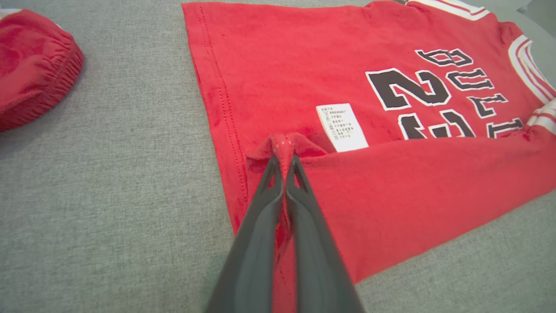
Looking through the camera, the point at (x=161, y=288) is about 11.1cm away.
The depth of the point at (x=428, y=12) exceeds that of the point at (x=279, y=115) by 8.9cm.
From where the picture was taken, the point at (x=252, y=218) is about 6.9cm away.
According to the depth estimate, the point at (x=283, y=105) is 16.7cm from the camera.
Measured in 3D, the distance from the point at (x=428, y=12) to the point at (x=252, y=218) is 32.8cm.
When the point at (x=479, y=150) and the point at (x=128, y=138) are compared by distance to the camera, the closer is the point at (x=128, y=138).
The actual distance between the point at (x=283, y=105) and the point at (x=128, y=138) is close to 11.2cm.
